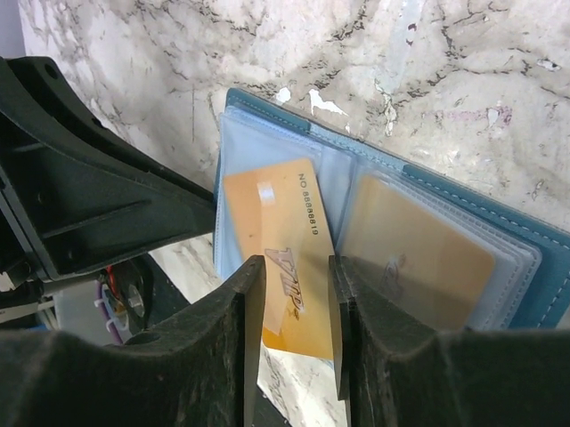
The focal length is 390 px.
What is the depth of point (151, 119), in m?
0.255
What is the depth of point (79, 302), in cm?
56.5
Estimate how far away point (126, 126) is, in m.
0.289
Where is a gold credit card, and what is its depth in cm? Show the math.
Pixel: (287, 222)
Edge pixels: (266, 167), (313, 357)
Span in the image = √((313 - 266)² + (357 - 167)²) = 196 px
True span ≈ 8.3 cm
Distance from the camera = focal length · true span / span in the image = 390 · 8.3 / 196 = 16.5 cm
